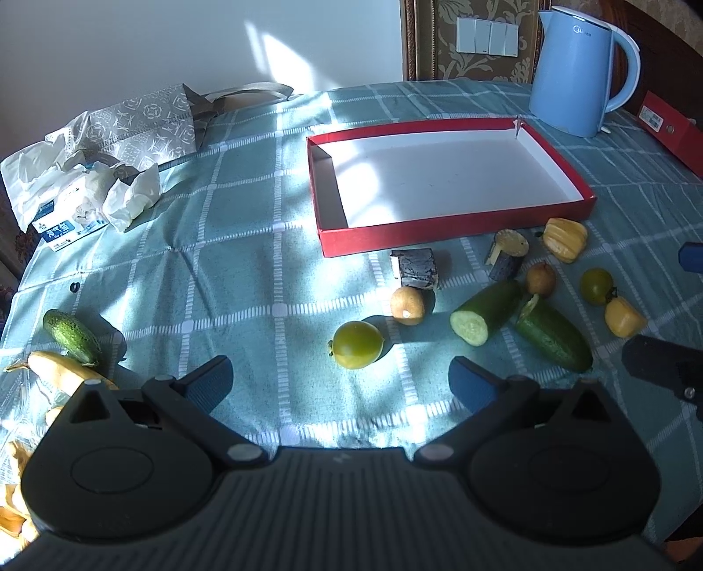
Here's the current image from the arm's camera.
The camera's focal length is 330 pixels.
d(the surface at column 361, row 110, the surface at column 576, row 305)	0.437 m
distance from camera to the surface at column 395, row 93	0.538 m
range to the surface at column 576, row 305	0.243 m
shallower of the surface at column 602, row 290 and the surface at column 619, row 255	the surface at column 602, row 290
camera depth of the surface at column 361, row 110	0.497 m
